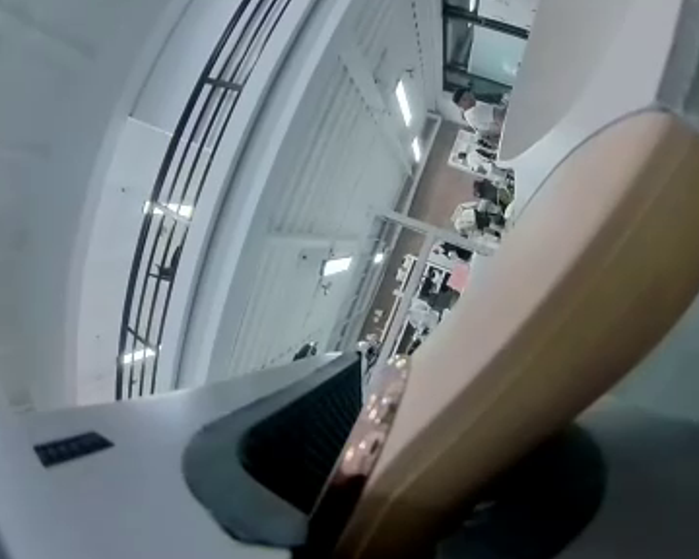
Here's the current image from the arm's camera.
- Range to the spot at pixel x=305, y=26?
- 153.5 centimetres
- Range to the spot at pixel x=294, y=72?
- 161.8 centimetres
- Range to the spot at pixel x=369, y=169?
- 328.6 centimetres
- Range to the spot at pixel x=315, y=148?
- 243.3 centimetres
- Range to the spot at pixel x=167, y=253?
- 232.4 centimetres
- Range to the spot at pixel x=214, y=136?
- 202.8 centimetres
